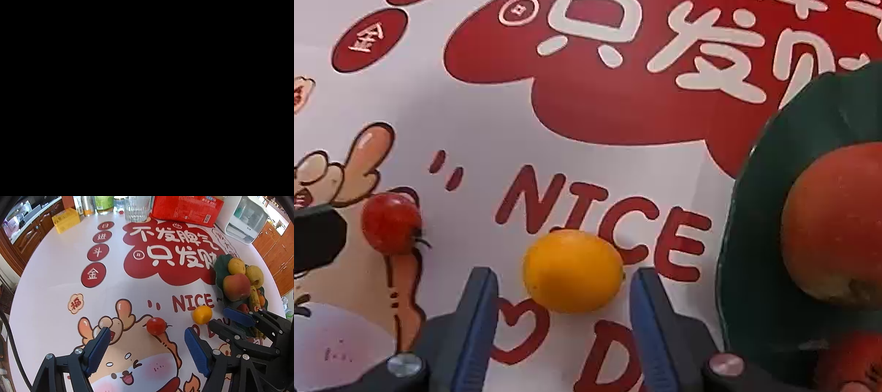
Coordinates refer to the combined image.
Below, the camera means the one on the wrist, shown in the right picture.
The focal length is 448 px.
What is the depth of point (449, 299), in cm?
17.7
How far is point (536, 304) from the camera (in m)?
0.173
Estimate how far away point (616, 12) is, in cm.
26.2
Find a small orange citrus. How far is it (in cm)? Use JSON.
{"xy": [573, 271], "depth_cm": 15.1}
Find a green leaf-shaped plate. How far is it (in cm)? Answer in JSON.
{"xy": [766, 134], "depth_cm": 17.1}
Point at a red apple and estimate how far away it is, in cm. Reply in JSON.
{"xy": [865, 235], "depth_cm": 11.4}
